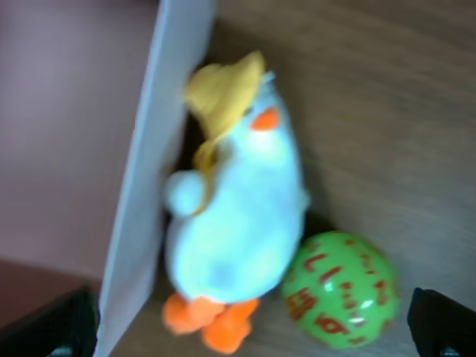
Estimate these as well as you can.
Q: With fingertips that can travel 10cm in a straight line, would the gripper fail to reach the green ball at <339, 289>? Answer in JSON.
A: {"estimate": false}
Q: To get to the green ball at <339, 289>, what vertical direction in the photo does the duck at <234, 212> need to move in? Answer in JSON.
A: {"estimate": "down"}
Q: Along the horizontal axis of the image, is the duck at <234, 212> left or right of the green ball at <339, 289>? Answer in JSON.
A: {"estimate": "left"}
